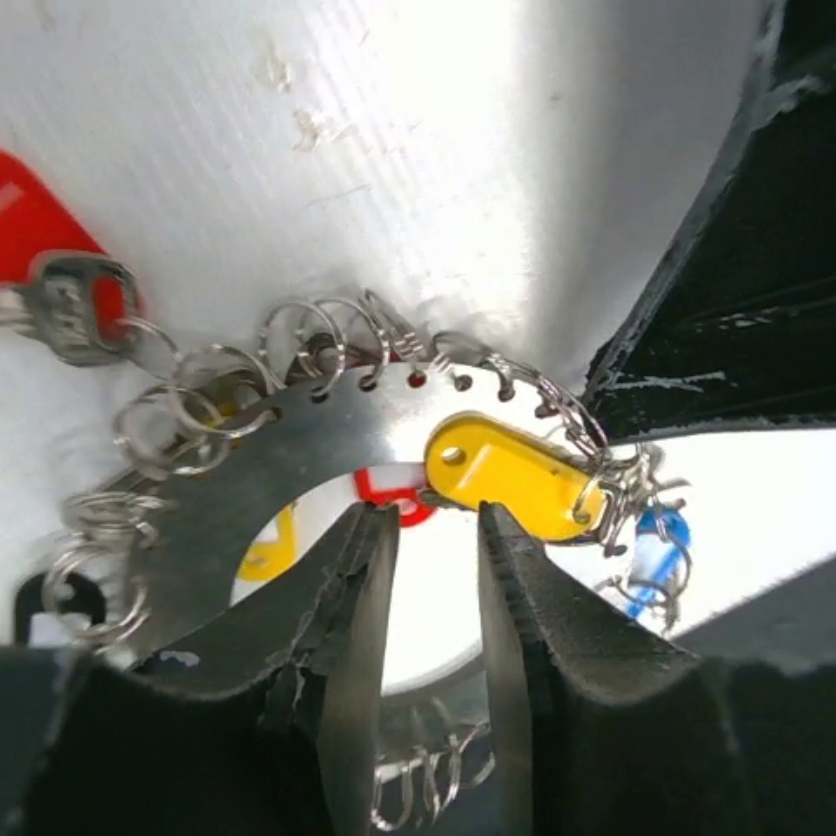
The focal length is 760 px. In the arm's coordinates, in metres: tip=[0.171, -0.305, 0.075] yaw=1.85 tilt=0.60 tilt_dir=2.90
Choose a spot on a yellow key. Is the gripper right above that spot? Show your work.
Yellow key: pixel (488, 465)
Where the gripper would land: (383, 444)
Error right in the picture ≈ 0.024 m
Error up in the picture ≈ -0.006 m
Picture right, in the arm's axes = (cos(yaw), sin(yaw)) = (cos(1.85), sin(1.85)) = (-0.276, 0.961)
Picture up, in the arm's axes = (-sin(yaw), cos(yaw)) = (-0.961, -0.276)
Move = error right × picture right + error up × picture up = 0.024 × (-0.276, 0.961) + (-0.006) × (-0.961, -0.276) = (-0.001, 0.025) m
New position = tip + move = (0.171, -0.305) + (-0.001, 0.025) = (0.170, -0.280) m
Length of the move = √((-0.001)² + 0.025²) = 0.025 m
Lined up (within 0.02 m)? 0.025 ≥ 0.02, so no
